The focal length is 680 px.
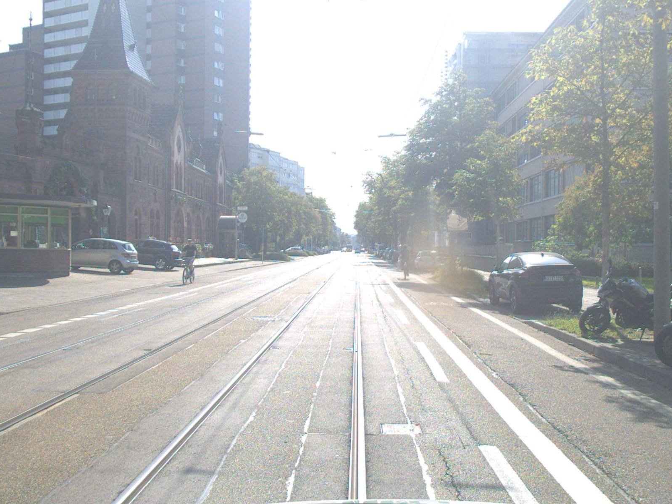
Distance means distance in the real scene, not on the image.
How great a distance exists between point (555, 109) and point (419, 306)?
6.51 meters

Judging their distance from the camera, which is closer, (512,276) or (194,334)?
(194,334)

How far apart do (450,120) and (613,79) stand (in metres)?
21.6

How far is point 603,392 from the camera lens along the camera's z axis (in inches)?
299

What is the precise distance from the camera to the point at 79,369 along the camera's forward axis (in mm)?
8253

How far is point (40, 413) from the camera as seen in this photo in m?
6.36

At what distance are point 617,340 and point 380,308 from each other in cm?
698

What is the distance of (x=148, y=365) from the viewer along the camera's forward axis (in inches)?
349

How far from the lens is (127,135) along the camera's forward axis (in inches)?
1761

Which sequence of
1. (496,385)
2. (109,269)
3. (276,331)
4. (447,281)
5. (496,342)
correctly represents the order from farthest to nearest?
1. (109,269)
2. (447,281)
3. (276,331)
4. (496,342)
5. (496,385)

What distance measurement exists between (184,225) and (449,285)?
33.6 m

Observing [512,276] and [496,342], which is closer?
[496,342]

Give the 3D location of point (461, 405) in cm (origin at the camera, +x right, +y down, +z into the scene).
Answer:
(123, 143, 658)

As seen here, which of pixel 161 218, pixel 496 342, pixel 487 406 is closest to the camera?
pixel 487 406

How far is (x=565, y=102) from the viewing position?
1337 centimetres

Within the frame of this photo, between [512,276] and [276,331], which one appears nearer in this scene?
[276,331]

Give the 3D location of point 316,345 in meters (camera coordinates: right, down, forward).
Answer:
(-0.31, 1.40, 10.65)

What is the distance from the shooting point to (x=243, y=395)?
23.4ft

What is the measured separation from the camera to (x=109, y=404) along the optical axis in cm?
649

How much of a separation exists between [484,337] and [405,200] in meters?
49.4

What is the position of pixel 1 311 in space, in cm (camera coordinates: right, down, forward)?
(-791, 134, 1632)

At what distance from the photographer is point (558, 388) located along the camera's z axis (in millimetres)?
7746

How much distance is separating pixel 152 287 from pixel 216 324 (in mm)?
13999
